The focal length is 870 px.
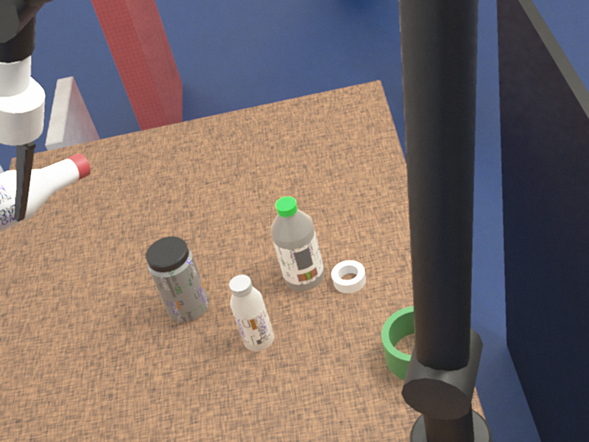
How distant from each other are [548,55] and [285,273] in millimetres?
529

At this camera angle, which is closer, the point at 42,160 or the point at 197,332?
the point at 197,332

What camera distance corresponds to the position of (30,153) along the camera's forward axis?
0.91 metres

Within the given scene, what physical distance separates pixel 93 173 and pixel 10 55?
2.735 feet

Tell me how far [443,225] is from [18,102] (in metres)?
0.44

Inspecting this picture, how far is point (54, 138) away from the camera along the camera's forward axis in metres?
2.68

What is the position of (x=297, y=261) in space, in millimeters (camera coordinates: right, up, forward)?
(5, -61, 1288)

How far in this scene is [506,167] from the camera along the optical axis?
1.84 metres

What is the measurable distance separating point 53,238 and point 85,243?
0.07 m

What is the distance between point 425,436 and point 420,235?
380 mm

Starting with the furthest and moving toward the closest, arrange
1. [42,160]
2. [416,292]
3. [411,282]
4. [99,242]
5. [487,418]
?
[487,418] > [42,160] > [99,242] > [411,282] > [416,292]

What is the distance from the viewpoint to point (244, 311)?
1.21m

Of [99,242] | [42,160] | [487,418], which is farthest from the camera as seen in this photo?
[487,418]

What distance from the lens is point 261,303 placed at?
1.22 m

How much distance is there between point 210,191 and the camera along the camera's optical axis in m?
1.54

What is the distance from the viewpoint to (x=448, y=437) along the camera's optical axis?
39.95 inches

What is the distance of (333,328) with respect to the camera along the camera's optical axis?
49.93 inches

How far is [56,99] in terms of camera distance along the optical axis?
9.312 feet

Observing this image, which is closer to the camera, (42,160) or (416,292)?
(416,292)

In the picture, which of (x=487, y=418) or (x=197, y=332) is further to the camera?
(x=487, y=418)

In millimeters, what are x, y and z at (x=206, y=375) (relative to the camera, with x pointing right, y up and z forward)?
(-127, -222, 1250)

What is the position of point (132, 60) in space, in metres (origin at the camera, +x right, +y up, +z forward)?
(-0.530, 0.527, 2.842)
